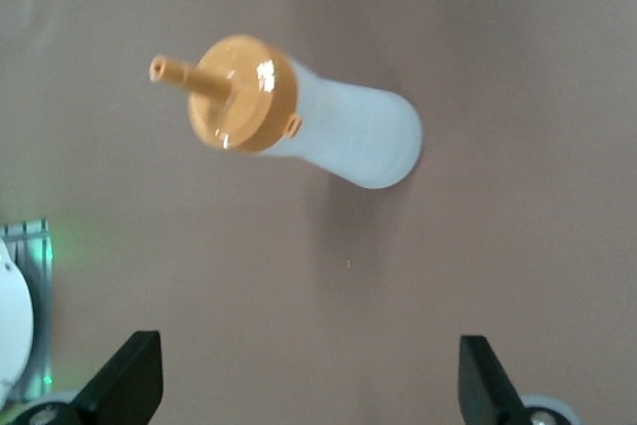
Q1. Determine the vertical component, in the gripper camera image, of the bottle's offset from the gripper's pointing line. Give it in meters.
A1. 0.078 metres up.

Q2. From the wrist camera, does the bottle show up left or right of the gripper?
A2. Left.

